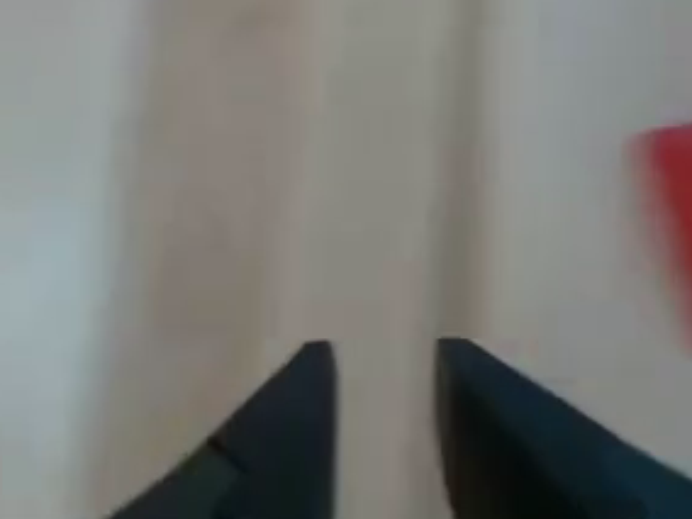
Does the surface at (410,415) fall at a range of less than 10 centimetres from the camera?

no

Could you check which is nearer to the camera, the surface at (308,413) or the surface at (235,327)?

Going with the surface at (308,413).

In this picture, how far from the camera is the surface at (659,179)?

The surface at (659,179) sits about 23.2 centimetres away.

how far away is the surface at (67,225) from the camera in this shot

21.5 centimetres from the camera.

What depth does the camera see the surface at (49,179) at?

Around 21.6 centimetres.

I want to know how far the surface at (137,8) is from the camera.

22.3 centimetres or so.

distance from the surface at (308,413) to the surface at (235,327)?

About 13.7 centimetres, straight-line.

